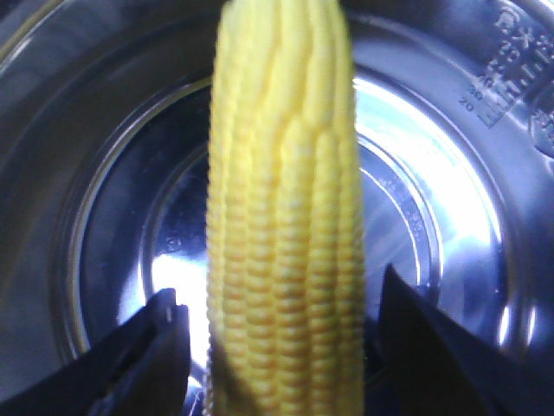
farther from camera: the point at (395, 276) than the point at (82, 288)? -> no
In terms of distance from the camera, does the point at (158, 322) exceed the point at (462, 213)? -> no
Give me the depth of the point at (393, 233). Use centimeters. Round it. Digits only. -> 19
